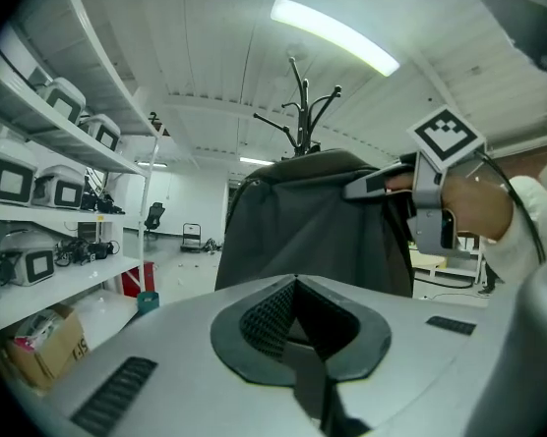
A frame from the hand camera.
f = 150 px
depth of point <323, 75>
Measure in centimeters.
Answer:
124.9 centimeters.
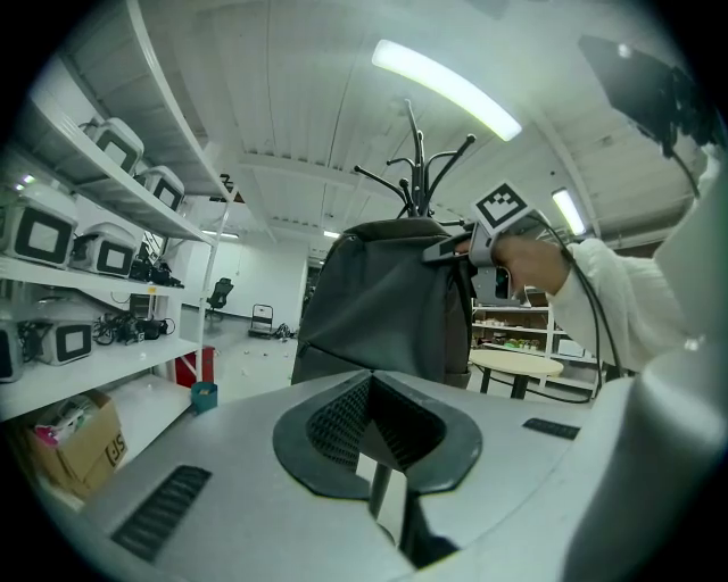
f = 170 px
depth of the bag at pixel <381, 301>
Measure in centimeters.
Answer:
26.3 centimeters.
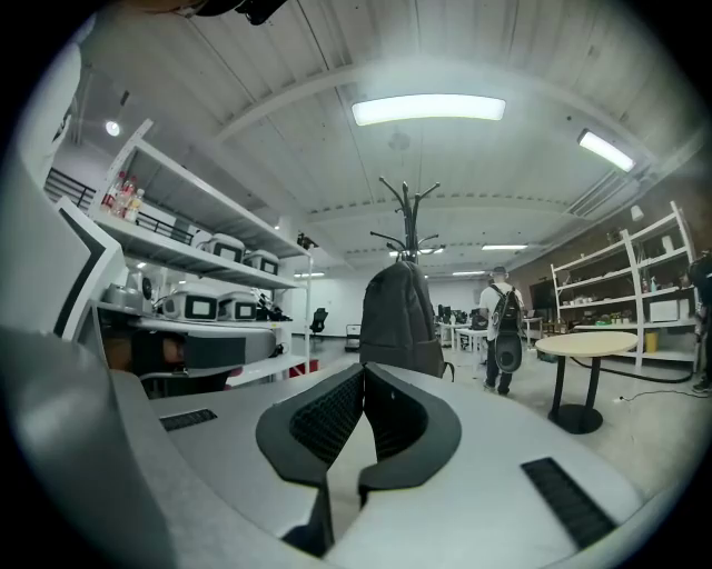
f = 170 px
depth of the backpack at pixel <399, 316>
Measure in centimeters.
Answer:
46.1 centimeters.
